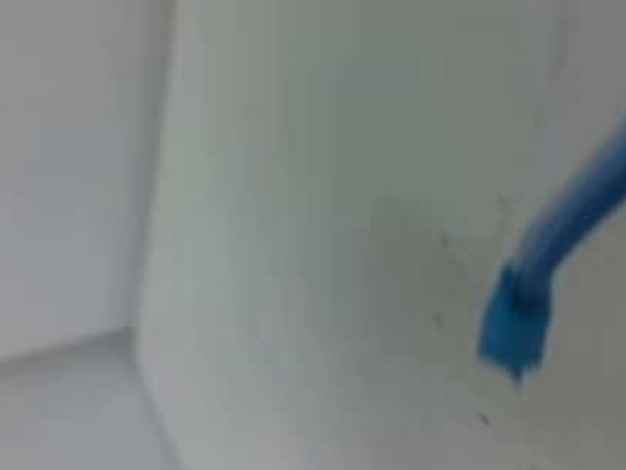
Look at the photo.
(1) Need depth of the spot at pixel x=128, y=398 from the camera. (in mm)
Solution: 711 millimeters
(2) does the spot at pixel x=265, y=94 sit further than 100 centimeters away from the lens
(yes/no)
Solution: no
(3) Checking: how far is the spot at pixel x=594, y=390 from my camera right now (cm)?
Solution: 29.3 centimeters
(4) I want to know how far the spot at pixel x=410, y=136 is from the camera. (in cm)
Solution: 34.2 centimeters
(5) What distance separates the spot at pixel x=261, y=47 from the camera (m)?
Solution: 0.422 meters
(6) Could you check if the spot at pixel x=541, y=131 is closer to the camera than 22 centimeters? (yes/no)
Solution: no
